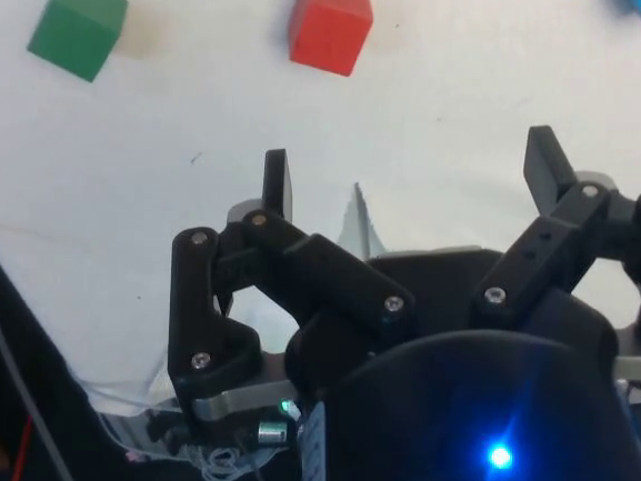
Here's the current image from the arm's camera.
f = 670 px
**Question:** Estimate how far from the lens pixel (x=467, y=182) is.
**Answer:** About 66.7cm from the camera.

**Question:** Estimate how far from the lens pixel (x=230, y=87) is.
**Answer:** About 57.5cm from the camera.

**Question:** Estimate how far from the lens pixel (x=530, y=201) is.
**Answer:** About 69.0cm from the camera.

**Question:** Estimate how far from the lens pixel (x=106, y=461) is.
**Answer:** About 105.2cm from the camera.

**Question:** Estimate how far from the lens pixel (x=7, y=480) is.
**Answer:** About 114.3cm from the camera.

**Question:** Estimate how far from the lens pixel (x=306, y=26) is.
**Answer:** About 48.6cm from the camera.

